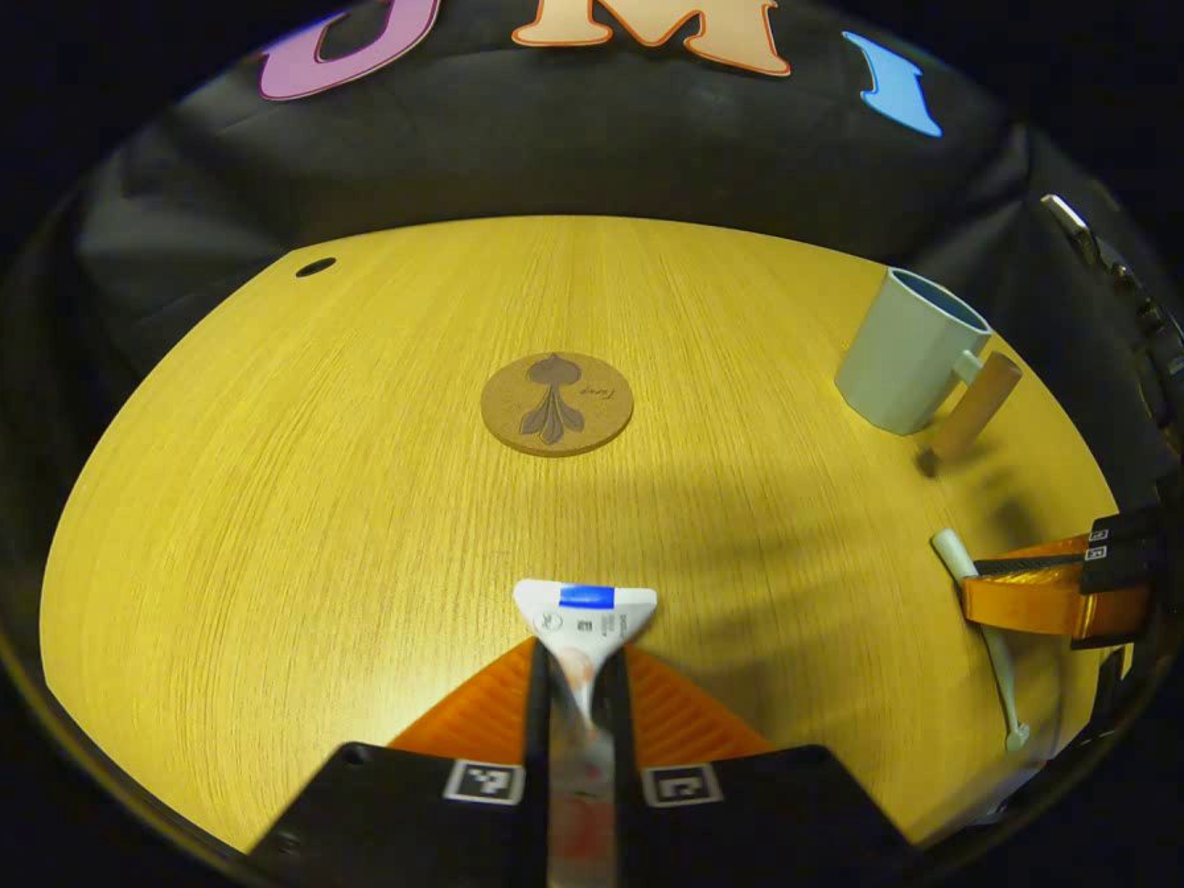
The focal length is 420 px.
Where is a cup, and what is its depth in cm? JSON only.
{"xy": [923, 334], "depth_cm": 15.6}
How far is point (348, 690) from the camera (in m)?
0.130
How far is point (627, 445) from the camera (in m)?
0.208
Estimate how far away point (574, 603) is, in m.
0.150
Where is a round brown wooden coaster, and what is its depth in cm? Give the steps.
Position in the image: (559, 398)
Edge pixels: (483, 409), (631, 398)
Size in the image = √((631 − 483)² + (409 − 398)²) = 148 px
Physical size ≈ 8.0 cm
Depth = focal length × physical size ÷ size in the image = 420 × 8.0 ÷ 148 = 22.7 cm
